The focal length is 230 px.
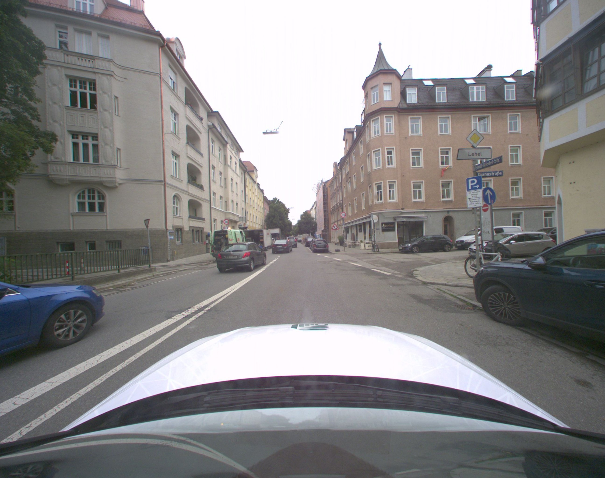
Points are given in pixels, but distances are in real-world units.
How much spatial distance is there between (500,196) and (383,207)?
12.4m

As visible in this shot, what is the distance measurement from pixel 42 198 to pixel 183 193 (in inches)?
361

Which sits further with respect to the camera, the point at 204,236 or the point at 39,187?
the point at 204,236

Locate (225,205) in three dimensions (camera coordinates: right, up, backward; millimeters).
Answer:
(-12553, 4870, -34972)

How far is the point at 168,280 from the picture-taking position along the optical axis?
9239mm

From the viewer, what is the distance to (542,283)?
10.7 feet

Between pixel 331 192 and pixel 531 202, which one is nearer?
pixel 531 202

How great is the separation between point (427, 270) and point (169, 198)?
20.5 metres

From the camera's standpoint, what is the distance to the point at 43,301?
3.19 m

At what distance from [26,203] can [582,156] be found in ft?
96.8

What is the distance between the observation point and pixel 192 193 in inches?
945

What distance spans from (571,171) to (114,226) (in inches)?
1007

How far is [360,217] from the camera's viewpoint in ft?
97.3

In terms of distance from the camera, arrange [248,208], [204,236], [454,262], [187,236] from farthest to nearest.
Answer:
[248,208], [204,236], [187,236], [454,262]

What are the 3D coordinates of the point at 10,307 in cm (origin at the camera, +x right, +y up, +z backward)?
(-373, -87, -285)

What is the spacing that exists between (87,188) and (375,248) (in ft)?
78.0

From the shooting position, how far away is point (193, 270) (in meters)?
12.8

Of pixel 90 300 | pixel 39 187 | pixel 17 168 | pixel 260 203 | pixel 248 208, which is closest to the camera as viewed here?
pixel 90 300

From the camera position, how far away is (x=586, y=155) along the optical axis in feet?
22.4

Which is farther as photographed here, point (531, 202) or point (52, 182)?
point (531, 202)

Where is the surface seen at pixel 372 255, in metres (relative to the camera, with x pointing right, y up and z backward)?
(5.08, -1.39, -17.58)

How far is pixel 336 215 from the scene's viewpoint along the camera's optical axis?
48.3 meters

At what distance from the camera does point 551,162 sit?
872 cm
